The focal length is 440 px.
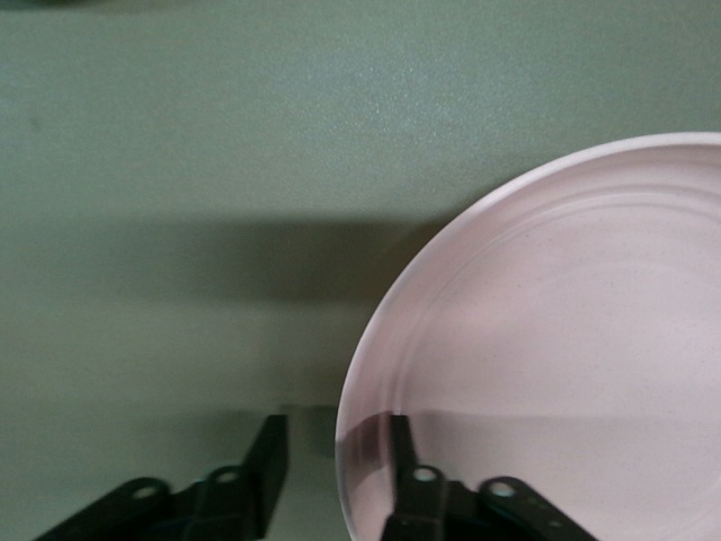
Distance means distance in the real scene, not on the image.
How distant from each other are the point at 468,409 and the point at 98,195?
0.485ft

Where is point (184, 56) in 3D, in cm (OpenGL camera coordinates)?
(-5.7, 6.9, -13.7)

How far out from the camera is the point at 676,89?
5.36 inches

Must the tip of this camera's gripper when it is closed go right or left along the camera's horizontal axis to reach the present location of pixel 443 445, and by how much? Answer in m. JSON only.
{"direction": "right", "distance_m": 0.040}

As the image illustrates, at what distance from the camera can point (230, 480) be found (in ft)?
0.377

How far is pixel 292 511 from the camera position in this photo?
17.0 centimetres

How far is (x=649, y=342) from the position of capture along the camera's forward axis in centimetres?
15.0

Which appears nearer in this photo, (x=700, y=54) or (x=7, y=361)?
(x=700, y=54)

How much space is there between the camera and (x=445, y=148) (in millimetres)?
141

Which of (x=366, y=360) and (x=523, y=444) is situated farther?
(x=523, y=444)

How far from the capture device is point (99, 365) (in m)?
0.159

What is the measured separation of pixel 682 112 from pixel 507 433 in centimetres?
12.1

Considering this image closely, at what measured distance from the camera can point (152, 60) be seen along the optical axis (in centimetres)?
13.7

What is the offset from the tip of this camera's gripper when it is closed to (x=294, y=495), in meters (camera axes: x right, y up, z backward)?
(-0.017, -0.023, -0.004)

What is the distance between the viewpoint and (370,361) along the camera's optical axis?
5.47 inches

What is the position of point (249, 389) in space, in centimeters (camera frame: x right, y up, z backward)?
(-4.2, -4.2, -16.0)

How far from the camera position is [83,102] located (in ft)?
0.459

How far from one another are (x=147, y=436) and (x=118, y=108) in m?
0.118

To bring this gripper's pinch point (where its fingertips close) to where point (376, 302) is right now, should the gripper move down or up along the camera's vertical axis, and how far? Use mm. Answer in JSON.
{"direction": "up", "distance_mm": 53}

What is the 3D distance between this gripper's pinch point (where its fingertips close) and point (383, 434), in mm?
22

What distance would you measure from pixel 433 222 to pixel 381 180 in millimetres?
22

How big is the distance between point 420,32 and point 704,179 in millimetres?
98

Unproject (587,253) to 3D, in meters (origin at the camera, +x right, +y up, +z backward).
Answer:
(0.073, 0.007, -0.143)

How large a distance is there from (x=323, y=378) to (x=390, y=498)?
49mm
